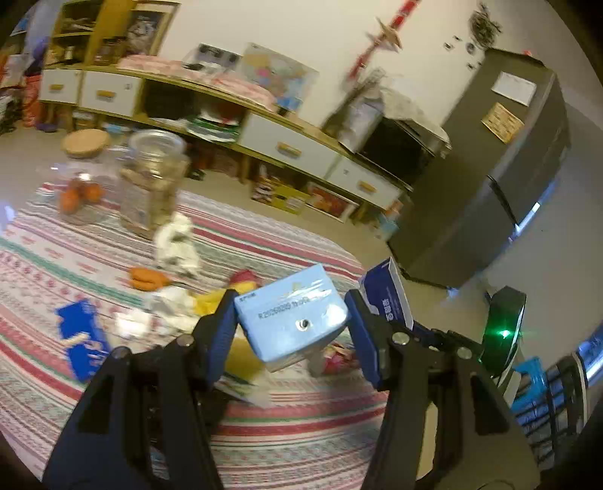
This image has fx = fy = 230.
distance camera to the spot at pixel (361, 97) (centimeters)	107.9
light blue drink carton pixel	(290, 320)
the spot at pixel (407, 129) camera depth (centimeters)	97.1
